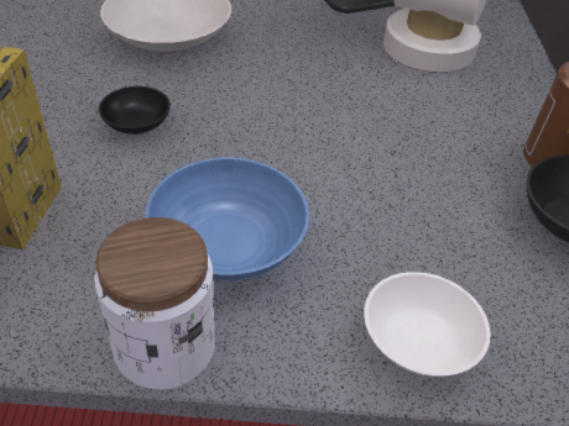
Query: So how far away from us is the bowl near (166, 14) in this picture?
1: 59.8cm
2: 88.9cm
Result: 2
Query: At what distance from the camera does the jar near (157, 301) appear?
1: 71.9cm
2: 22.0cm
3: 39.8cm
4: 12.2cm
Result: 3
Query: For this image, is point (149, 352) less than 20cm away from the camera?
1: Yes
2: No
Result: 2
Query: How far do you reckon the jar near (157, 301) is from the bowl near (166, 14)?
1: 86.0cm
2: 30.7cm
3: 43.2cm
4: 61.0cm
Result: 4
Query: depth of point (11, 227)
1: 26.1cm
2: 54.6cm
Result: 2
Query: Which is farther away in this picture, point (548, 296) or point (166, 309)?
1: point (548, 296)
2: point (166, 309)
Result: 1
